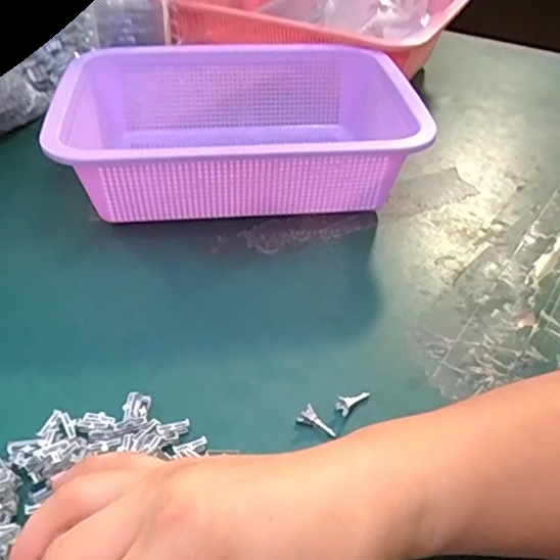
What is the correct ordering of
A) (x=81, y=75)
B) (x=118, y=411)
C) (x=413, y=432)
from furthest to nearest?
(x=81, y=75), (x=118, y=411), (x=413, y=432)

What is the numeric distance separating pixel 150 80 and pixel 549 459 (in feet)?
1.420

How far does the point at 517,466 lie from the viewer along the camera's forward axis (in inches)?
8.45

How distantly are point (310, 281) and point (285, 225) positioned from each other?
64 millimetres

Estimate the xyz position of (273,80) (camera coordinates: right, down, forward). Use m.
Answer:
(-0.006, -0.177, 0.525)

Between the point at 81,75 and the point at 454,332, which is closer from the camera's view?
the point at 454,332

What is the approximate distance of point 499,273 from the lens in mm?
401

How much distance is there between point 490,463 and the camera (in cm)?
21.3

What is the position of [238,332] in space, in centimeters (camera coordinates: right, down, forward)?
(-2.5, 3.2, 35.5)

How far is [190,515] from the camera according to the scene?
171mm

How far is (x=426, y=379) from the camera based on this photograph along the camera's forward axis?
1.078ft

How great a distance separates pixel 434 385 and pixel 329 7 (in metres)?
0.368

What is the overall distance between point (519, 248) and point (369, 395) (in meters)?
0.182

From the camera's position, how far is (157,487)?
0.612 ft

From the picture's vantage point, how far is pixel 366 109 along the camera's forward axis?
50.1cm

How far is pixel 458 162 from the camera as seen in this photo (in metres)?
0.519

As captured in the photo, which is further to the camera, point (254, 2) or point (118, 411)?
point (254, 2)

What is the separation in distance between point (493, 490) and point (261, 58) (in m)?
0.417

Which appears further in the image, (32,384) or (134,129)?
(134,129)

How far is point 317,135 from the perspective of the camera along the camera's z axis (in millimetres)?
546

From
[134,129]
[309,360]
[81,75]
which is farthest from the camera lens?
[134,129]

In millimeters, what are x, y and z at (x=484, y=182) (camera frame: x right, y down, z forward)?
(170, -81, 491)

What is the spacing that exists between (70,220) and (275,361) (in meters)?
0.201
